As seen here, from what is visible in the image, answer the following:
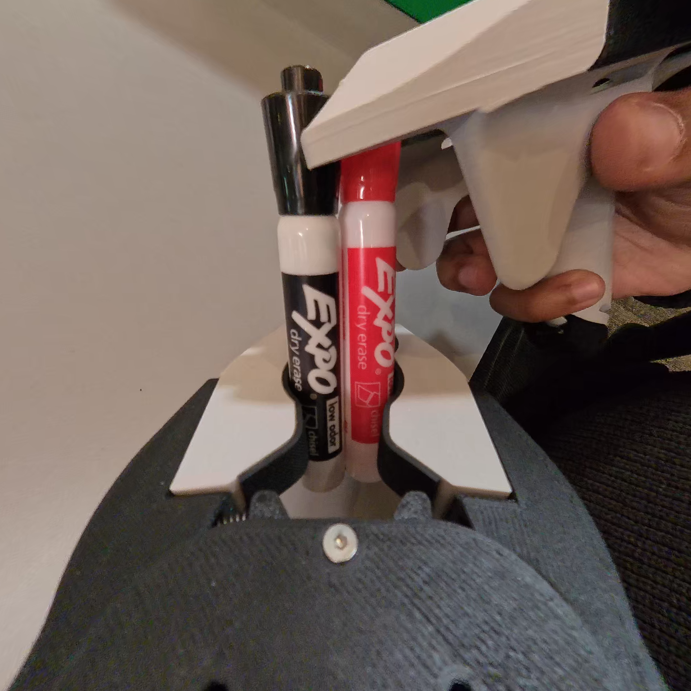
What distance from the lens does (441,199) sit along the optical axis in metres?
0.115

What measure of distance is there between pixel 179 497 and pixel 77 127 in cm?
25.0

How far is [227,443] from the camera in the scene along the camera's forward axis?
2.83 inches

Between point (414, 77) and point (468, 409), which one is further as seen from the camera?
point (468, 409)

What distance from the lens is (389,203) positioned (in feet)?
0.247

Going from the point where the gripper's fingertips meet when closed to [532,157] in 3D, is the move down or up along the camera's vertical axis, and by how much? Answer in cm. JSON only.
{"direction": "up", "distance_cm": 3.3}

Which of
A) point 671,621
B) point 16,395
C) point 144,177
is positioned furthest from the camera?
point 144,177

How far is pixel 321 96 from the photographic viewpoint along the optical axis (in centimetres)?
6.4

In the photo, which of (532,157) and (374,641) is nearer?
(374,641)

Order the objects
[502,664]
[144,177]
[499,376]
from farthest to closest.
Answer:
[499,376]
[144,177]
[502,664]

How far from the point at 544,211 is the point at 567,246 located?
0.052 m

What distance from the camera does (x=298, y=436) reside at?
2.90 inches

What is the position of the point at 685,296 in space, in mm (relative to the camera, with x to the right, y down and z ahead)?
(160, -23, 137)

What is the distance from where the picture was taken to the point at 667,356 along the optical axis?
11.41 inches

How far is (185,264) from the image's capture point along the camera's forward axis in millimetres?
181

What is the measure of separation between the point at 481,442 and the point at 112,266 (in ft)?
0.703

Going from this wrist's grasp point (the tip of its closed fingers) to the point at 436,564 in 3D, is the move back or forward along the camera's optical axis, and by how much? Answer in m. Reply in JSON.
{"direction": "back", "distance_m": 0.097}

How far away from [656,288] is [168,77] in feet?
1.014

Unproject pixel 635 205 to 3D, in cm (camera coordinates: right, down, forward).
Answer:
(10.5, -5.1, 10.5)

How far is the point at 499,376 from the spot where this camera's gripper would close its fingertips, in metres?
0.167

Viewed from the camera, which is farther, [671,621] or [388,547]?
[671,621]

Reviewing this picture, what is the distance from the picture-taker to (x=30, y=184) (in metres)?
0.174

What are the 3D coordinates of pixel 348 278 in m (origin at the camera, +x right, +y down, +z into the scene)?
(0.001, -0.019, 0.082)

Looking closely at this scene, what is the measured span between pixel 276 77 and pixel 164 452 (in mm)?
264

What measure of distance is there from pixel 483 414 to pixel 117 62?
12.04 inches

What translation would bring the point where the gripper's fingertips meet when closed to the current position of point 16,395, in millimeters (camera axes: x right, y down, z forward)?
(-176, 36, 12)

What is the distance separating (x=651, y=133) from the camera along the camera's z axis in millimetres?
64
